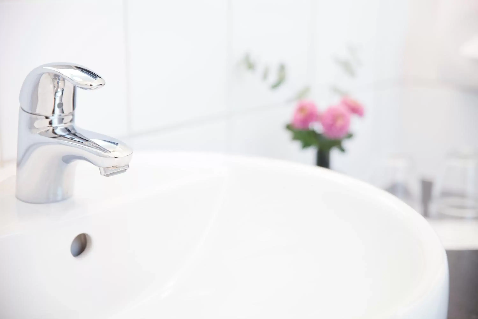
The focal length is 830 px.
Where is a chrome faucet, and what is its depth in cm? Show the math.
Pixel: (59, 135)
Edges: (59, 63), (59, 200)
Size in pixels = 200 - 63 = 137 px
Real size ≈ 13.6 cm
Distance from the camera = focal length × real size / size in pixels = 830 × 13.6 / 137 = 82.4 cm
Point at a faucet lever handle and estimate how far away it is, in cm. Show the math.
Pixel: (56, 88)
Edges: (19, 100), (97, 74)
Size in pixels = √((97 - 19)² + (100 - 74)²) = 82 px
Real size ≈ 8.0 cm
Distance from the camera = focal length × real size / size in pixels = 830 × 8.0 / 82 = 81.0 cm
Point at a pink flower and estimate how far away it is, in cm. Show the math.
Pixel: (335, 122)
Edges: (332, 139), (339, 104)
Size in pixels = √((339 - 332)² + (139 - 104)²) = 36 px
Real size ≈ 5.1 cm
Distance from the camera = focal length × real size / size in pixels = 830 × 5.1 / 36 = 117.6 cm
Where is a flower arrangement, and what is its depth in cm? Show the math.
Pixel: (307, 110)
Edges: (249, 53), (346, 138)
Size in pixels = √((346 - 249)² + (138 - 53)²) = 129 px
Real size ≈ 19.1 cm
Distance from the camera = focal length × real size / size in pixels = 830 × 19.1 / 129 = 122.9 cm
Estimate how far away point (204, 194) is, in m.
0.961
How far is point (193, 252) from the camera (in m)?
0.946
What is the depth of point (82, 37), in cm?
96.2
